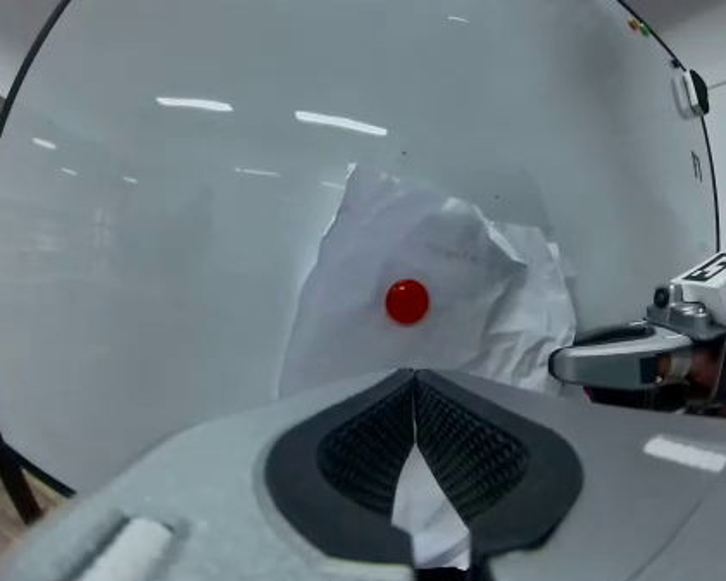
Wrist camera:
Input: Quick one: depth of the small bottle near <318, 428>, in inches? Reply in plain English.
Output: I can't tell, because I don't see any small bottle.
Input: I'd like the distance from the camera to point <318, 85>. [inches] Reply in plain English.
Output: From where the picture was taken, point <318, 85> is about 6.2 inches away.
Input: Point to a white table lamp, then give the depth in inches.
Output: This photo doesn't show any white table lamp.
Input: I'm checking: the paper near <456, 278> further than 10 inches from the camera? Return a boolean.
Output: false
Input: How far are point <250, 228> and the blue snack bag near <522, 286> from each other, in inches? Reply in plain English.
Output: I'd need a view that shows the blue snack bag, and this one doesn't.
